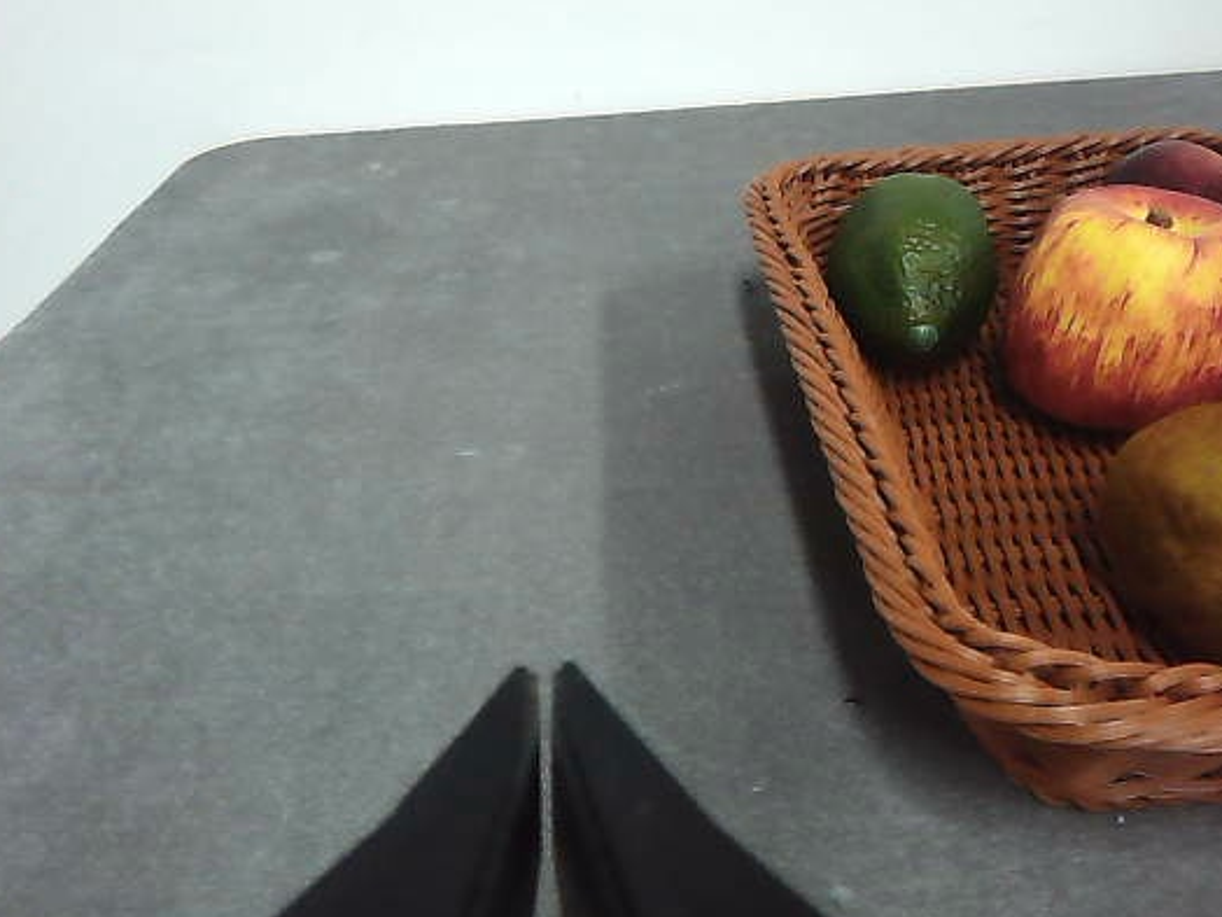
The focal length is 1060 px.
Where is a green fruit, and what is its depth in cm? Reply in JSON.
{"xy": [913, 262], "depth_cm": 34.8}
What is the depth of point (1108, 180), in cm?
36.3
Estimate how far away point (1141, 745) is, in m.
0.189
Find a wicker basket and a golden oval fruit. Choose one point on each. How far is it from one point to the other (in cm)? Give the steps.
Wicker basket: at (880, 493), depth ≈ 24.8 cm
Golden oval fruit: at (1197, 530), depth ≈ 24.2 cm
Offset in the image plane ≈ 7.0 cm
Depth offset = 24.8 − 24.2 = 0.6 cm
Total distance = √(offset in the image plane² + depth offset²) = √(7.0² + 0.6²) = 7.0 cm
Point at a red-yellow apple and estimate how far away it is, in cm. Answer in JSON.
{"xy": [1136, 299], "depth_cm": 29.5}
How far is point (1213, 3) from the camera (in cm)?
66.7
